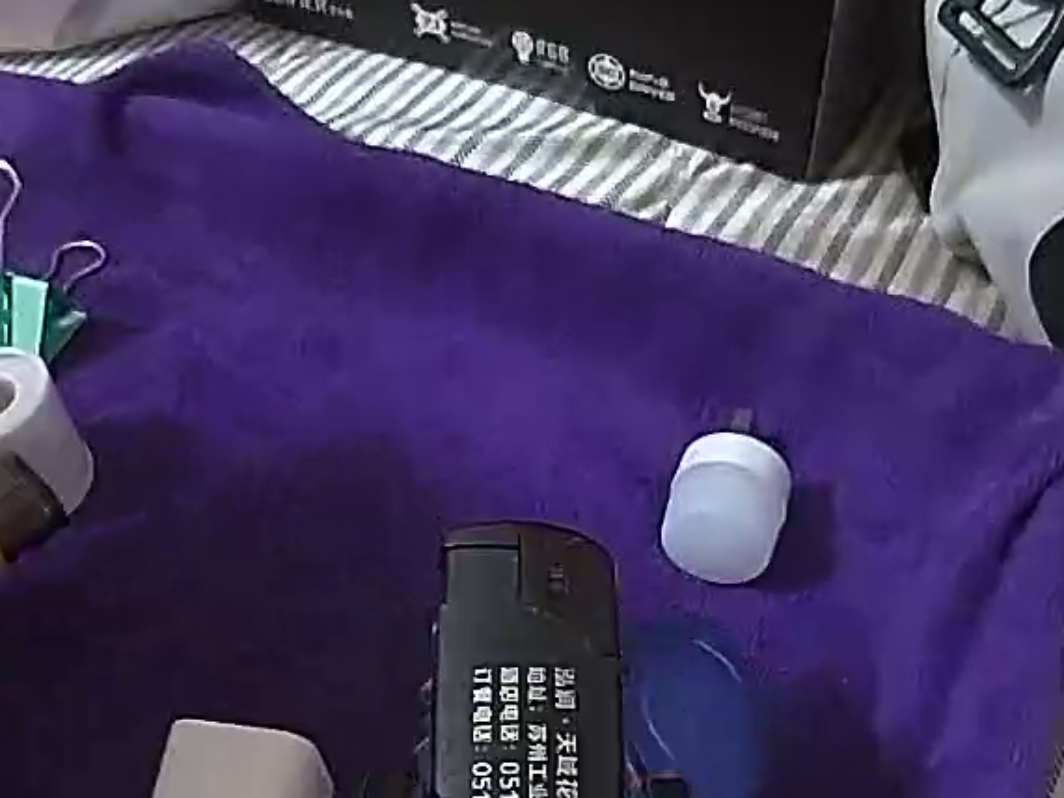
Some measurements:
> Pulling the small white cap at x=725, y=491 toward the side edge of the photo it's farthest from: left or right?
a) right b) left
b)
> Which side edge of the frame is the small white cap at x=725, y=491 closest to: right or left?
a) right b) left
a)
